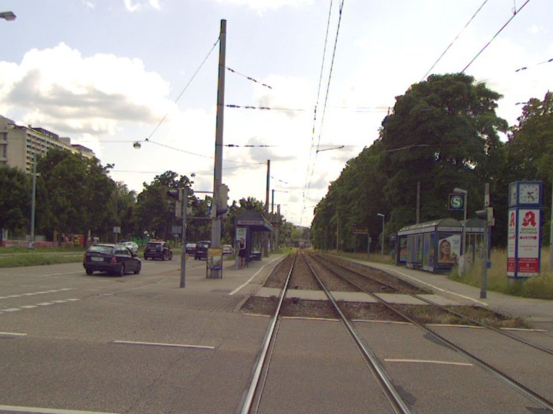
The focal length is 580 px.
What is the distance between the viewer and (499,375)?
716cm

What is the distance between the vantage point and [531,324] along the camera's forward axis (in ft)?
40.2

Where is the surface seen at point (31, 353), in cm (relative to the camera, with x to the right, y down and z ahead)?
(-300, 173, 682)

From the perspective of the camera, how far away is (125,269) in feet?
92.0

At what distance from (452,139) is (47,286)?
52.3m

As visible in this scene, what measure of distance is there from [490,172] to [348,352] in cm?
7120

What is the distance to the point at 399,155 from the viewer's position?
6168 centimetres

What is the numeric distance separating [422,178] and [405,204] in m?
3.02

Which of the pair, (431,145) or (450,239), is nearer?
(450,239)

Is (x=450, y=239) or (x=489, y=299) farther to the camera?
(x=450, y=239)

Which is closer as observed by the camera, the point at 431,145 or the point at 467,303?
the point at 467,303

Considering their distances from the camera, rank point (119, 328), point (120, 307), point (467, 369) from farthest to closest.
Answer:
point (120, 307)
point (119, 328)
point (467, 369)

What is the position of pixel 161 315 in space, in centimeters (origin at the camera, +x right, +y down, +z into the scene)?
(-223, 201, 1106)

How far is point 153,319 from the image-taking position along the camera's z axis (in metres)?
10.2

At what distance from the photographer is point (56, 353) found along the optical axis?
6937mm

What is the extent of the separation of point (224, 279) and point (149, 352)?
1425 centimetres

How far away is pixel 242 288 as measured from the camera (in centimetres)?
1803

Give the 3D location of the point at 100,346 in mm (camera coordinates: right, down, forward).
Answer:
(-2337, 1772, 7442)

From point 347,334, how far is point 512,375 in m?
3.29

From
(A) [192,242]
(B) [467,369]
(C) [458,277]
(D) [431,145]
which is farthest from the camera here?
(D) [431,145]

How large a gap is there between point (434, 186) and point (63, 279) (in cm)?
4984

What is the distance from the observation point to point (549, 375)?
7.28 metres

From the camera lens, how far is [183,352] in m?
7.53
